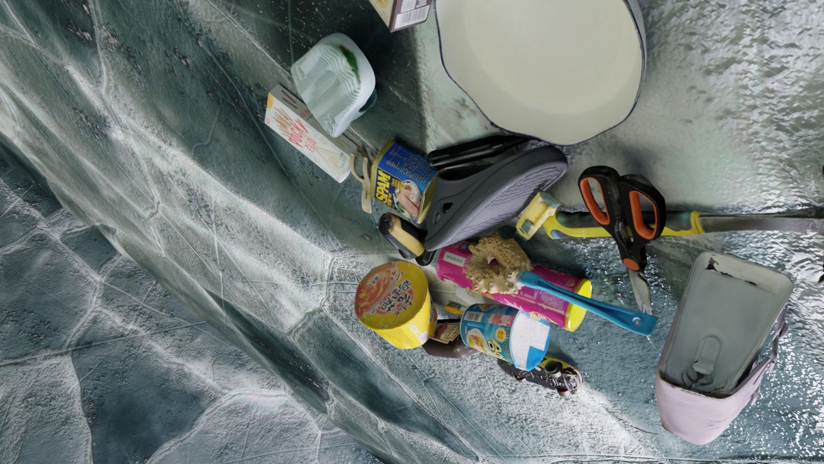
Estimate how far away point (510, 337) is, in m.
0.840
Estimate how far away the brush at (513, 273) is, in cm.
74.4
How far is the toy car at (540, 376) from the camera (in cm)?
100.7
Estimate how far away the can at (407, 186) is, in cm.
81.8
